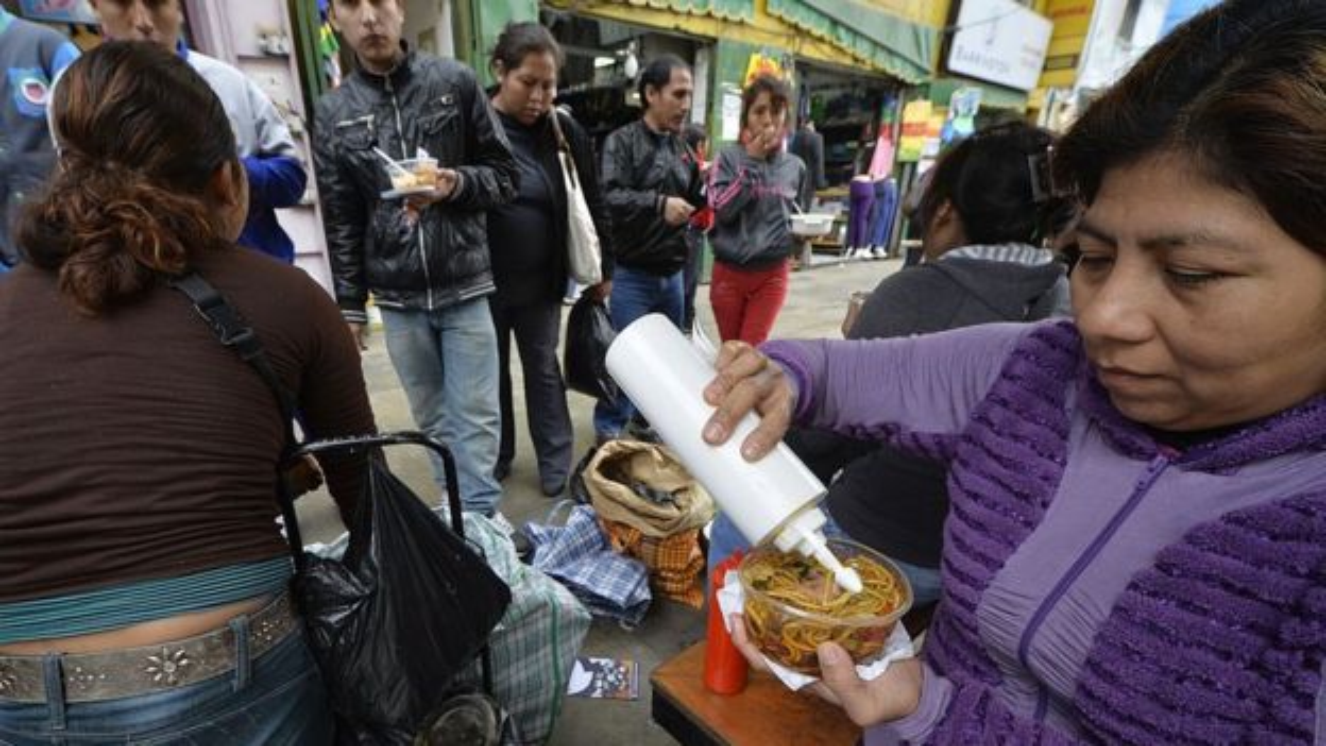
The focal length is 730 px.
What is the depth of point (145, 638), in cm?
64.2
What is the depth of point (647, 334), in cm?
58.5
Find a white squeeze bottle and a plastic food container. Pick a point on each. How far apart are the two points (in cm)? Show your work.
White squeeze bottle: at (721, 466), depth: about 55.6 cm
Plastic food container: at (819, 623), depth: about 55.8 cm
Offset in the image plane: about 14.1 cm
Depth offset = 55.8 - 55.6 = 0.2 cm
Total distance = sqrt(offset in the image plane^2 + depth offset^2) = sqrt(14.1^2 + 0.2^2) = 14.1 cm
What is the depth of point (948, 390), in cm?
65.7
